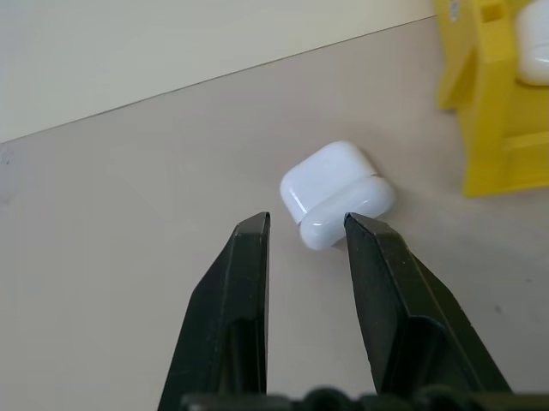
What's the depth to the surface at (x=526, y=396)? Reply in plain English.
=> The surface at (x=526, y=396) sits 0.054m from the camera.
Going by depth from the camera, is the surface at (x=422, y=277) the nearer one relative to the surface at (x=481, y=22)?
=> yes
Please tell me the depth of the surface at (x=316, y=161) as seen from the camera. Reply in plain English.
=> As far as I can tell, the surface at (x=316, y=161) is 0.152m from the camera.
How far does the surface at (x=394, y=249) lie from the point of view of this shot? Reply in plain English.
=> In this image, the depth of the surface at (x=394, y=249) is roughly 0.074m.
